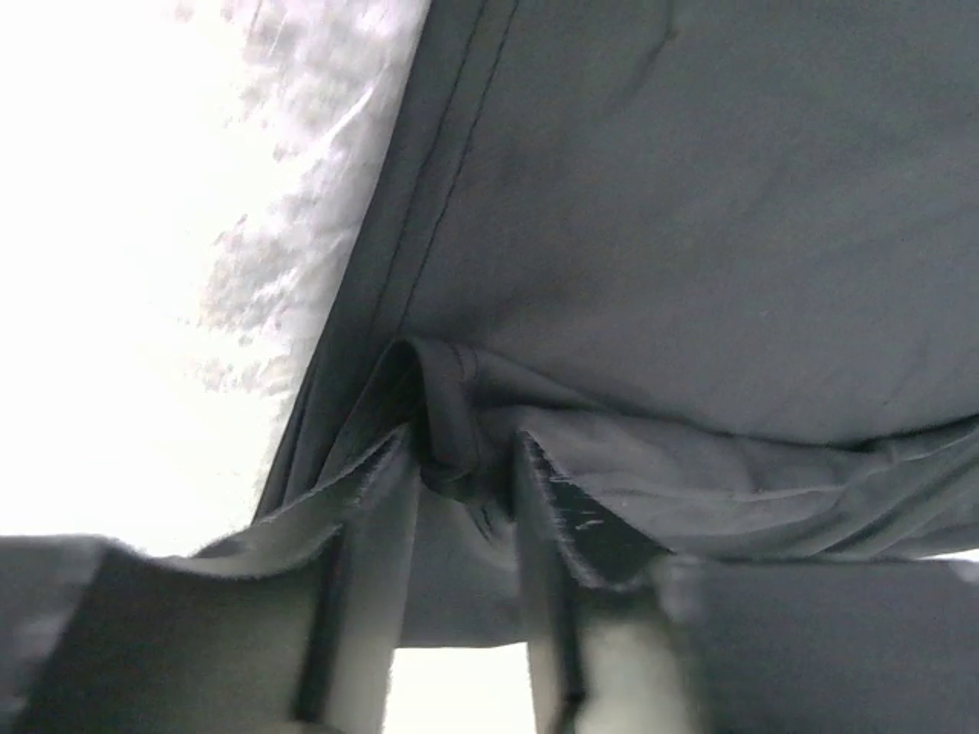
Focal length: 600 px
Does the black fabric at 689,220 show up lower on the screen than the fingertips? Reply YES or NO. NO
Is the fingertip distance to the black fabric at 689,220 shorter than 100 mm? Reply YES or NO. YES
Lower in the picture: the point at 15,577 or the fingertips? the point at 15,577
